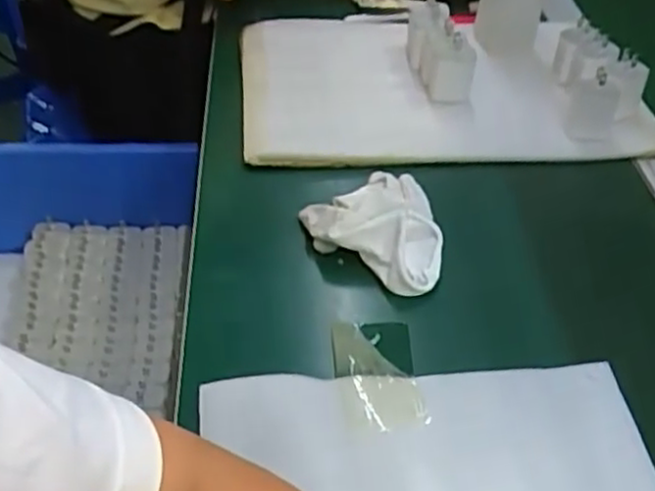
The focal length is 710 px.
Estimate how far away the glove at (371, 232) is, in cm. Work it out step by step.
Opposite edges: (371, 174), (430, 291)
Real size: about 10.3 cm
Apparent size = sqrt((430 - 371)^2 + (291 - 174)^2) = 131 px
Depth = focal length * real size / apparent size = 710 * 10.3 / 131 = 55.8 cm
